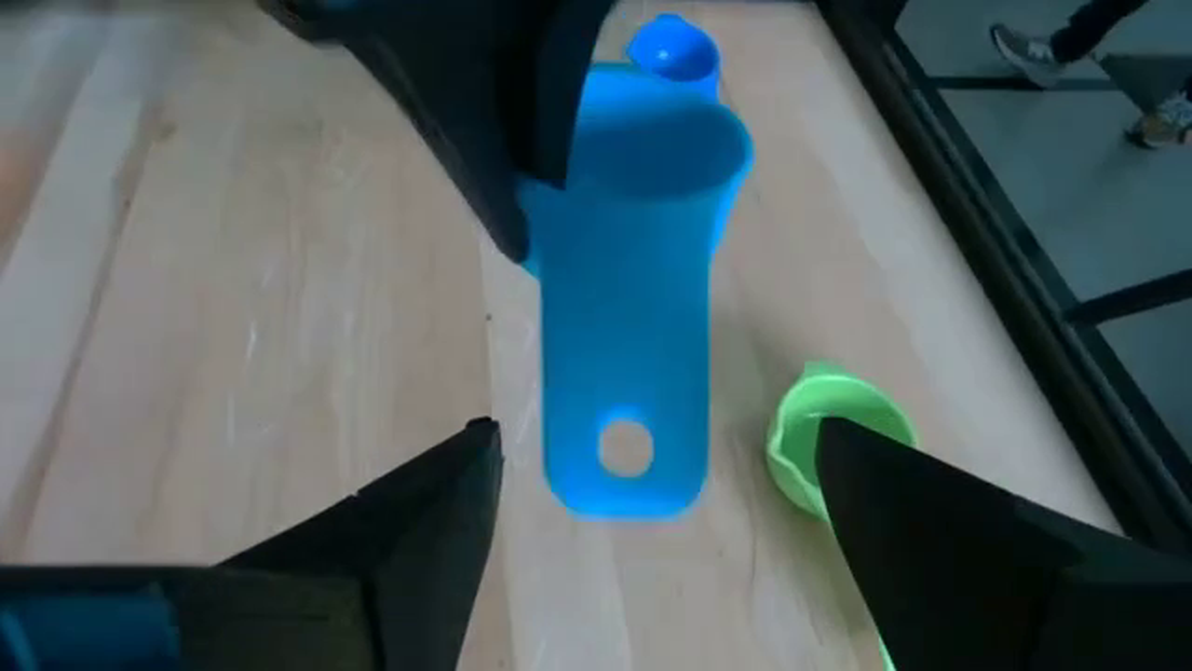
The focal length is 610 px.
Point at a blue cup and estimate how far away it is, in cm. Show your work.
Position in the image: (673, 49)
Edges: (637, 33), (718, 68)
Size in the image = sqrt((718 - 637)^2 + (68 - 33)^2) = 88 px
Physical size ≈ 6.3 cm
Depth = focal length * physical size / size in the image = 610 * 6.3 / 88 = 43.7 cm
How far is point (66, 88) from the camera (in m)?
0.374
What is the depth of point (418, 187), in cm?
36.3
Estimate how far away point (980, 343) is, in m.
0.349
